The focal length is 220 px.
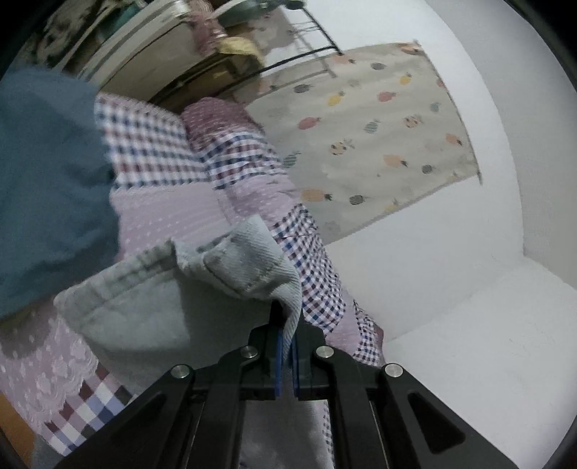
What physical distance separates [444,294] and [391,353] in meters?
0.68

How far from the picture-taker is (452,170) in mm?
1224

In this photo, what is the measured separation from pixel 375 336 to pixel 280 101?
1.70 meters

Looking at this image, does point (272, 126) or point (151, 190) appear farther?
point (272, 126)

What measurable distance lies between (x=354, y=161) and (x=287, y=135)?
1.493 feet

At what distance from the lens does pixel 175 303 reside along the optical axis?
0.354 feet

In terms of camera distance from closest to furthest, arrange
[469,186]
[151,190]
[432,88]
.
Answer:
[151,190] < [432,88] < [469,186]

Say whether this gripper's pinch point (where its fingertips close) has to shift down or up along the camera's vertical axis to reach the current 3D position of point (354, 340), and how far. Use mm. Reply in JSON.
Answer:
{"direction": "down", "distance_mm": 501}

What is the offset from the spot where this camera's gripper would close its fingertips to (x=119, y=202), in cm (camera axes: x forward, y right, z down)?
(21.3, -32.6, -12.6)

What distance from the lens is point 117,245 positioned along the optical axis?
0.865 ft

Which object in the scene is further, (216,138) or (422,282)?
(422,282)

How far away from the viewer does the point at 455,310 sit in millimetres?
1497

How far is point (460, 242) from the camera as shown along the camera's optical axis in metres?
1.38

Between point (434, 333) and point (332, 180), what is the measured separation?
4.896ft

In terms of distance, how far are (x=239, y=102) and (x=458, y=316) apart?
2.38m

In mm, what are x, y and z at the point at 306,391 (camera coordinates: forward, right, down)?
(62, 7, 47)

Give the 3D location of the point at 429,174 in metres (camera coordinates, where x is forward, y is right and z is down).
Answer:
(1.259, 1.024, -0.525)

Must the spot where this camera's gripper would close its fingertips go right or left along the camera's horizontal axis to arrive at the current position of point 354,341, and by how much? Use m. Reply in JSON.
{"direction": "right", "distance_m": 0.409}

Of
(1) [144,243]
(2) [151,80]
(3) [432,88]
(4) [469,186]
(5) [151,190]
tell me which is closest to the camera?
(1) [144,243]

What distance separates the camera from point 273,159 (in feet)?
3.68

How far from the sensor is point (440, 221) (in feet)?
4.43

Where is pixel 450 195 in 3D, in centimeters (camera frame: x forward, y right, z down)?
(127.9, 123.8, -40.2)

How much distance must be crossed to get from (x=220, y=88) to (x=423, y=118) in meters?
1.35

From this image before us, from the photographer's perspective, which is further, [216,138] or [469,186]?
[469,186]

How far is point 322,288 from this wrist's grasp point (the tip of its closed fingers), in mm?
1006

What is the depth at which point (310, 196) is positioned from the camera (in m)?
1.38

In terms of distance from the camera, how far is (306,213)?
115.0 centimetres
